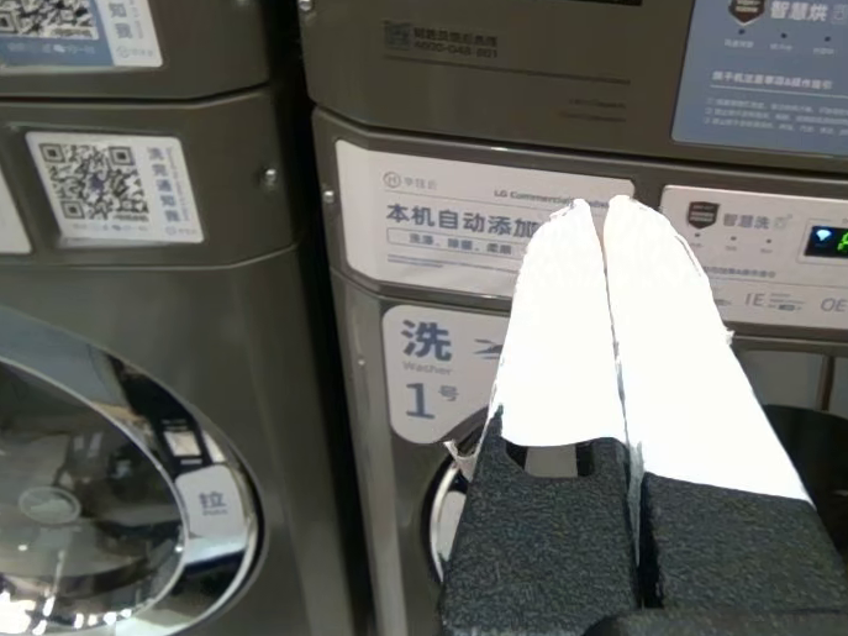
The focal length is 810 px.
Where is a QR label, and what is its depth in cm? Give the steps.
Location: (116, 179)
Opposite edges: (45, 187), (191, 187)
Apparent size = 191 - 45 = 146 px
Physical size ≈ 9.8 cm
Depth = focal length · physical size / apparent size = 810 · 9.8 / 146 = 54.4 cm
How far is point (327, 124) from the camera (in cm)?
51.0
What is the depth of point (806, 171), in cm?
48.1
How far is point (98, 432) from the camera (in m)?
0.703
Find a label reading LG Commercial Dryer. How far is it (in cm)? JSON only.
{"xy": [818, 263], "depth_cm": 51.9}
